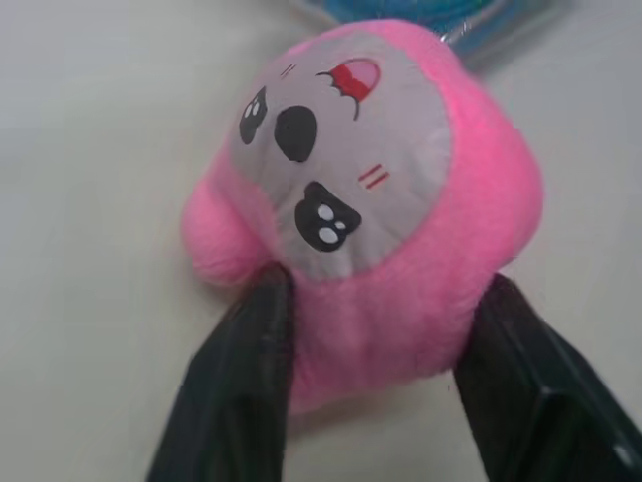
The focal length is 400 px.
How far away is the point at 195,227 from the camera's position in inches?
4.60

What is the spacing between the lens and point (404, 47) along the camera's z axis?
0.289 ft

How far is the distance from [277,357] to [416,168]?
0.042 m

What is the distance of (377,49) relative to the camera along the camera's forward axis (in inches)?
3.49

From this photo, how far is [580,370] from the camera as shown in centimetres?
6.2

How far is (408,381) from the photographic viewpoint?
0.267ft

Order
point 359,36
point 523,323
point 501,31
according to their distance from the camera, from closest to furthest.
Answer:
point 523,323 < point 359,36 < point 501,31

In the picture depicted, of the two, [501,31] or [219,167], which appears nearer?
[219,167]

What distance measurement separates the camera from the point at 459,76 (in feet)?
0.281

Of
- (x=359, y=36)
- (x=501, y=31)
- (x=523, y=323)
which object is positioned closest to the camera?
(x=523, y=323)

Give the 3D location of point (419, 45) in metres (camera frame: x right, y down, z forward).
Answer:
(0.022, -0.045, 0.089)

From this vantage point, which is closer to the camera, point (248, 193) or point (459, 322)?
point (459, 322)

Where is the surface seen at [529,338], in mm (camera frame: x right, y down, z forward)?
(33, 15, 63)

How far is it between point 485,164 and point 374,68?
0.032m

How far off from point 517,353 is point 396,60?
2.49 inches

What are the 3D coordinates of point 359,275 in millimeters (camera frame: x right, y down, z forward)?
(7, 6, 75)

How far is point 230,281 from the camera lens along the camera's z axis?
0.374 ft

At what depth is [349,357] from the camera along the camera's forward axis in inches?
3.21

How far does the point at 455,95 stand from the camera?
0.078 m

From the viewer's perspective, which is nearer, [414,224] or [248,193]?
[414,224]

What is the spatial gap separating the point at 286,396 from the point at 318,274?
2.4cm

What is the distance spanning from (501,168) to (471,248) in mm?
17

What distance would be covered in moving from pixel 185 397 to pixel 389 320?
0.038 meters
